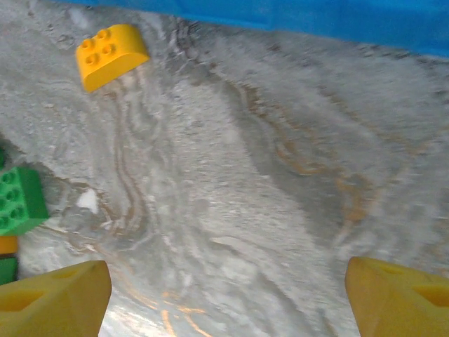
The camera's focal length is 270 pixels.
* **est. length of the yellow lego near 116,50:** 0.059 metres.
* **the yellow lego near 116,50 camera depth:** 0.218 metres.
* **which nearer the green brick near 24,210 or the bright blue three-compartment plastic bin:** The bright blue three-compartment plastic bin.
